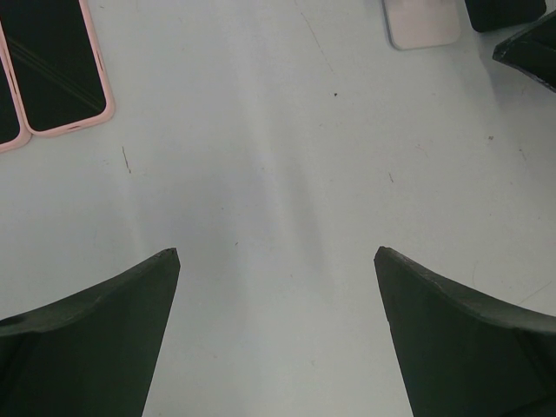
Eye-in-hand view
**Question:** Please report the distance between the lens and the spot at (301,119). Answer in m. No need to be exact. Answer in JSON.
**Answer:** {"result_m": 0.31}

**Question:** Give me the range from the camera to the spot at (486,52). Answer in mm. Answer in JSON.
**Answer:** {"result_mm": 324}

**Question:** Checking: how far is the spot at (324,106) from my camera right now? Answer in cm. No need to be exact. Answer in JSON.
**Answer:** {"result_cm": 31}

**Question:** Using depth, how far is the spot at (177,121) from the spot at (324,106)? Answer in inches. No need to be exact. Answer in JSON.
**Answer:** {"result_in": 5}

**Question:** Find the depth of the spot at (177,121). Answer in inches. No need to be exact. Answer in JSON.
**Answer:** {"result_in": 12}

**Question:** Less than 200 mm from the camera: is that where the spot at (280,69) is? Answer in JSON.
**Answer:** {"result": false}

